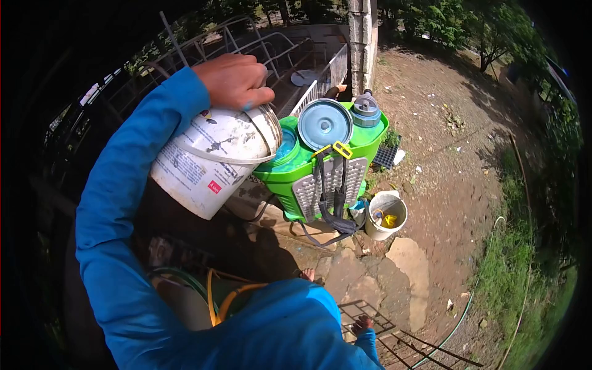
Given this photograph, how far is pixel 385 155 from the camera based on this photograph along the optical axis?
5.648 feet

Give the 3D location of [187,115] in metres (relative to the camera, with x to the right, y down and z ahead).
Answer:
(-0.132, -0.091, 0.179)

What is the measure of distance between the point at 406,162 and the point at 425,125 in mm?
815

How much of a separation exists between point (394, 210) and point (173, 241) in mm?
2026

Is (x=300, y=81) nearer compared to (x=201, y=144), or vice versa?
(x=201, y=144)

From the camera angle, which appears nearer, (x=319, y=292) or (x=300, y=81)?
(x=319, y=292)

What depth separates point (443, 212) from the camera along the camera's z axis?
1527 millimetres

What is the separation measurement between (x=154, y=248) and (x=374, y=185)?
88.34 inches

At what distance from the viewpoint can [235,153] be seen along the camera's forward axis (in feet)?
0.826

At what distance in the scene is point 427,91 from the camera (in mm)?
2329

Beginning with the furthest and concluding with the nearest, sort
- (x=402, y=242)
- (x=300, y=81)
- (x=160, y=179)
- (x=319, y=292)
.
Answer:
(x=300, y=81) > (x=402, y=242) > (x=319, y=292) > (x=160, y=179)

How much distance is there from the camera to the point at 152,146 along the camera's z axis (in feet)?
0.527

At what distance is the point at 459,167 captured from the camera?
1.715 m

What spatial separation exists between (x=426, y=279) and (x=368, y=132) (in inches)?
60.71

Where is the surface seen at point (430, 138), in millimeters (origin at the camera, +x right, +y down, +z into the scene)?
(1668, -703, 1924)

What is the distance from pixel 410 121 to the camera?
209.6 cm

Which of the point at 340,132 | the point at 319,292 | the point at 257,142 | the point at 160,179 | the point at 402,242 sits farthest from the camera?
the point at 402,242

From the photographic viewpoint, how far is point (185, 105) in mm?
165

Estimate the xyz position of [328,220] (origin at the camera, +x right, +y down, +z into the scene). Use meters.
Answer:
(0.086, 0.083, 0.566)

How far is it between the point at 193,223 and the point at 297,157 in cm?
150.7

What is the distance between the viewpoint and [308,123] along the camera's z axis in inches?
16.99

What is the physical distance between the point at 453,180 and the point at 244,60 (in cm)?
235.1
